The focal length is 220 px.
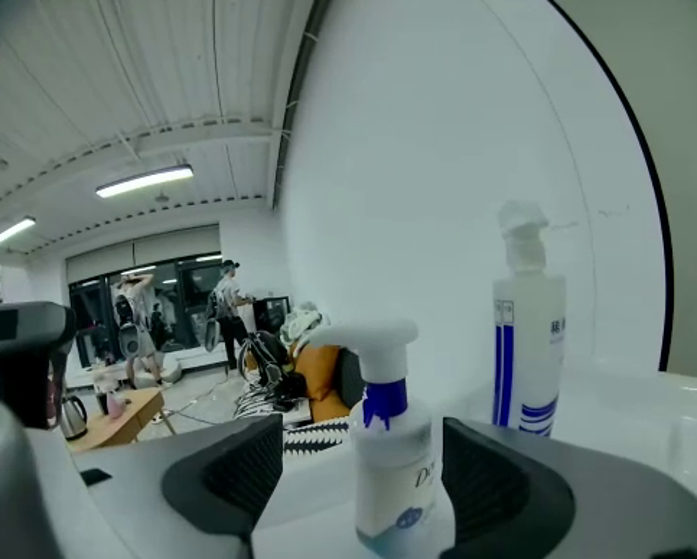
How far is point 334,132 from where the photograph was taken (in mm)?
1034

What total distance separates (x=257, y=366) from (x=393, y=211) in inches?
52.75

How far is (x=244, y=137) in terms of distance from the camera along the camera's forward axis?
202.5cm

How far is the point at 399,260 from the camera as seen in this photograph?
642 millimetres

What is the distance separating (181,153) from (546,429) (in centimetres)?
343.5

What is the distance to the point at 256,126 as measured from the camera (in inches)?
79.69

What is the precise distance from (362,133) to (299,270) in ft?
6.060

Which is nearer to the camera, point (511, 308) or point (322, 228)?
point (511, 308)

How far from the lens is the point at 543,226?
126 mm

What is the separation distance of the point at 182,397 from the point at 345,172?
3488mm

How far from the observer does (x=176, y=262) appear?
3.591 m

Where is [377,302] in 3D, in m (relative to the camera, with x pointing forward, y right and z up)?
(0.800, 0.107, -0.085)

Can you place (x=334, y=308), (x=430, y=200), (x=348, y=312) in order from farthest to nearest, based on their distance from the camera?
(x=334, y=308) > (x=348, y=312) > (x=430, y=200)

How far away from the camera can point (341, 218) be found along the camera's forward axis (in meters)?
1.066

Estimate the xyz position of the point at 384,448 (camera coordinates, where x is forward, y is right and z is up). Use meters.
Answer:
(0.083, 0.017, -0.079)

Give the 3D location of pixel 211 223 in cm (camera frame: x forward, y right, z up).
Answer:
(363.5, -247.2, 107.7)

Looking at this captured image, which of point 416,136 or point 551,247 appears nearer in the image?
point 551,247

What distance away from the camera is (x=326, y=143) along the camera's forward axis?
1.148m

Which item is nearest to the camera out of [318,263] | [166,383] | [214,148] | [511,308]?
[511,308]

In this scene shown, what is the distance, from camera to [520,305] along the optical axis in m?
0.136

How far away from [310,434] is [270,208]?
398.8 centimetres

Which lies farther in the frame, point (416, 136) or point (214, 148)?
point (214, 148)

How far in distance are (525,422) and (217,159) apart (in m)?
3.452
